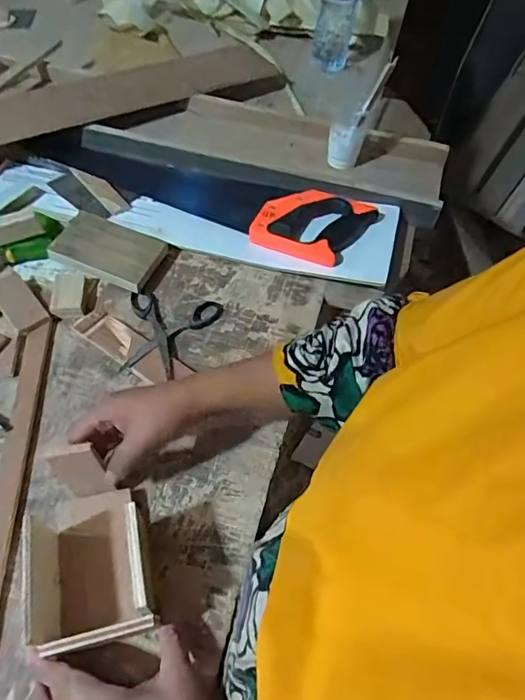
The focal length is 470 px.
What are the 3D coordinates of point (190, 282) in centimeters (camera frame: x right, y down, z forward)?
(-9.5, -8.7, 61.9)

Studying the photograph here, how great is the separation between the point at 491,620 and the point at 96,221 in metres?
0.610

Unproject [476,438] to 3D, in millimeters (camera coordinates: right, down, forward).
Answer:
(98, 41, 215)

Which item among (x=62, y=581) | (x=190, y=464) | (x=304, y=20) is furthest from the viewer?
(x=304, y=20)

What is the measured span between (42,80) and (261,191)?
472 mm

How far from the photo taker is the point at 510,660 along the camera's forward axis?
16.1 cm

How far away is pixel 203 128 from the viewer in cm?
77.7

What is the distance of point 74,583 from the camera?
0.387 m

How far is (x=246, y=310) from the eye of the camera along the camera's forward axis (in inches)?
23.64

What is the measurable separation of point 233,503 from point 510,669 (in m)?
0.325

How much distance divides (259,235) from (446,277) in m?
1.291

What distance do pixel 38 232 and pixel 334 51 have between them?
0.668 metres

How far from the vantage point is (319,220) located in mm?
659

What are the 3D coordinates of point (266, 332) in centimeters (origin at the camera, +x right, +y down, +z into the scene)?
(0.4, -2.0, 58.0)

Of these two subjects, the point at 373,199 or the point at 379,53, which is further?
the point at 379,53

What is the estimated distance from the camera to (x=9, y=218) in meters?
0.584

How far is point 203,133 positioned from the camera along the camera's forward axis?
0.769m

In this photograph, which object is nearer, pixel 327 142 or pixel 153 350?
pixel 153 350

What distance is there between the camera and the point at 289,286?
0.628m

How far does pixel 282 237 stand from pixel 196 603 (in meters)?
0.443

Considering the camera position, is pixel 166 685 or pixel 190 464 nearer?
pixel 166 685

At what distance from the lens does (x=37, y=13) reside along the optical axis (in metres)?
1.028

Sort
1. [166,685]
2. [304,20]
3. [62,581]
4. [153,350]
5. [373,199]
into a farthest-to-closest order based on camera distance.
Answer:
[304,20] → [373,199] → [153,350] → [62,581] → [166,685]
